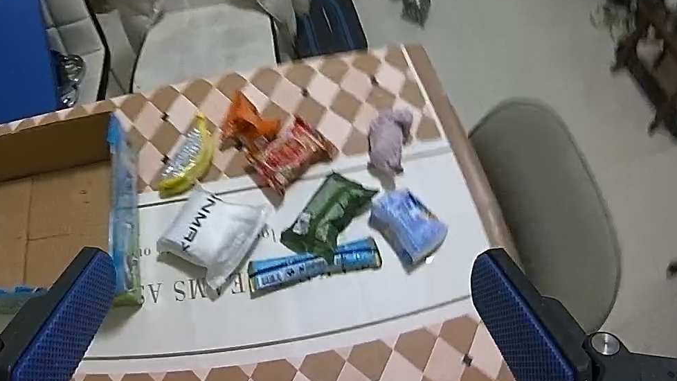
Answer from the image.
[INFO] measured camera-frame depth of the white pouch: 51.8 centimeters
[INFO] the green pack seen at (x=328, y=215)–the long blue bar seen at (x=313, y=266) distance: 6.8 centimeters
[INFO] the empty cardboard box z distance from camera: 57.9 centimeters
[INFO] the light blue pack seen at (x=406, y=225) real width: 7.1 centimeters
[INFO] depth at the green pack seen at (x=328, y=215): 53.7 centimeters
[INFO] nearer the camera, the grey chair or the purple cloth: the grey chair
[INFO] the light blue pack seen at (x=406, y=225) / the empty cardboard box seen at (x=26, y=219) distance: 58.2 centimeters
